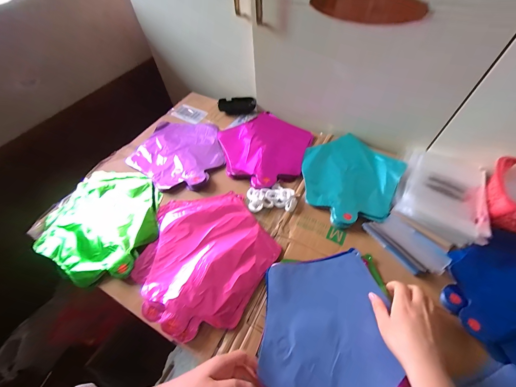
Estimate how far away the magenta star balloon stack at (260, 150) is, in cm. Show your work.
Endpoints: (218, 139), (313, 139)
True span ≈ 24.5 cm
Span in pixels = 313 - 218 = 95 px
Focal length ≈ 230 px
Depth = focal length × true span / span in pixels = 230 × 24.5 / 95 = 59.3 cm
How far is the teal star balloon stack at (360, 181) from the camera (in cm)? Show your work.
Endpoints: (301, 166), (406, 166)
True span ≈ 23.6 cm
Span in pixels = 406 - 301 = 105 px
Depth = focal length × true span / span in pixels = 230 × 23.6 / 105 = 51.7 cm
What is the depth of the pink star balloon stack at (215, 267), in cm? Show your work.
Endpoints: (242, 196), (161, 328)
True span ≈ 29.2 cm
Span in pixels = √((242 - 161)² + (328 - 196)²) = 155 px
Depth = focal length × true span / span in pixels = 230 × 29.2 / 155 = 43.3 cm
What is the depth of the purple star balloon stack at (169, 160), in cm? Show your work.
Endpoints: (125, 161), (225, 161)
True span ≈ 25.8 cm
Span in pixels = 225 - 125 = 100 px
Depth = focal length × true span / span in pixels = 230 × 25.8 / 100 = 59.3 cm
